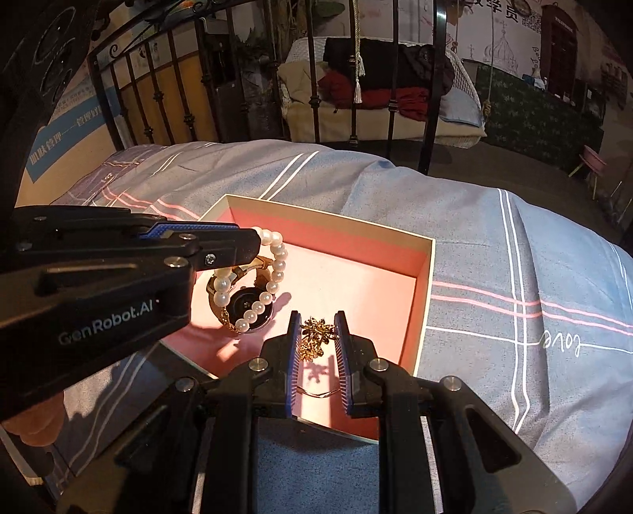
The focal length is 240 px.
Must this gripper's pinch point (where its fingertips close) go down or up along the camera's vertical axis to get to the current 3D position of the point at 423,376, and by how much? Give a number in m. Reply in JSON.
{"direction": "down", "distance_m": 0.050}

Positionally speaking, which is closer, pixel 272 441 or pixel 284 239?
pixel 272 441

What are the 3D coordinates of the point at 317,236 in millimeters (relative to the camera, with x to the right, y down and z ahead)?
(2, -17, 218)

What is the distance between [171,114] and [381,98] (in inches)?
36.93

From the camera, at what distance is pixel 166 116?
2.174ft

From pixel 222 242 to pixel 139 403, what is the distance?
163mm

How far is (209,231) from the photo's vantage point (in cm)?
9.6

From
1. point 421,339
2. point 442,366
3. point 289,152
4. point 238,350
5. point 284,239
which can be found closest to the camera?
point 421,339

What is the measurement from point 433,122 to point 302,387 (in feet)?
2.390

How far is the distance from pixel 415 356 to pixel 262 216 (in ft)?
0.589

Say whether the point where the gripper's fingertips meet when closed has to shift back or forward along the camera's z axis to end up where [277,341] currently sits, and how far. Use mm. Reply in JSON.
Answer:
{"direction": "back", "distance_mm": 33}

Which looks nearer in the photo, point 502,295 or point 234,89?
point 502,295

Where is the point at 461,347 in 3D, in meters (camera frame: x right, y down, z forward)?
(0.114, 0.072, 0.156)

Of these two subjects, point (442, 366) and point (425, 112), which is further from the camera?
point (425, 112)

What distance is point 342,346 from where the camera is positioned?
0.091 m

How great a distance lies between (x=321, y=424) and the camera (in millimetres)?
134

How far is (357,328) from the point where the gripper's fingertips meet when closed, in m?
0.063

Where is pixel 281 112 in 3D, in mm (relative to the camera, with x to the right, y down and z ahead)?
(-172, -730, 1082)

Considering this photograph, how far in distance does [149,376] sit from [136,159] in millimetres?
597

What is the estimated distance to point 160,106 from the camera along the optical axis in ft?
2.054

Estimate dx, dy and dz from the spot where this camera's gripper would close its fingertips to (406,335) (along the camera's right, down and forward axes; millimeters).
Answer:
(69, 25, 43)

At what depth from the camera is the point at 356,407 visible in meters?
0.064

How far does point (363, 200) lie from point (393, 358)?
0.591 feet

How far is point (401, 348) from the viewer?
0.165 metres

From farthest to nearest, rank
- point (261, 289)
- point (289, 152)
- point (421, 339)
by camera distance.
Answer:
point (289, 152), point (261, 289), point (421, 339)

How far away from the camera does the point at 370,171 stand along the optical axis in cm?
31.0

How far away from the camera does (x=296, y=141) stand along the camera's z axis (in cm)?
109.3
